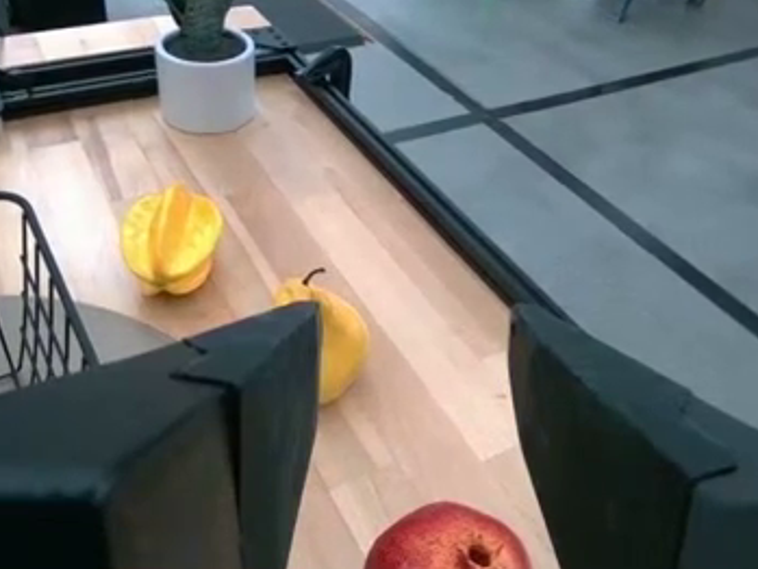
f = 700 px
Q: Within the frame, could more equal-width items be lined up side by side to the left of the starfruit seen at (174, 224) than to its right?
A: no
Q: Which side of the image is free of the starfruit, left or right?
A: right
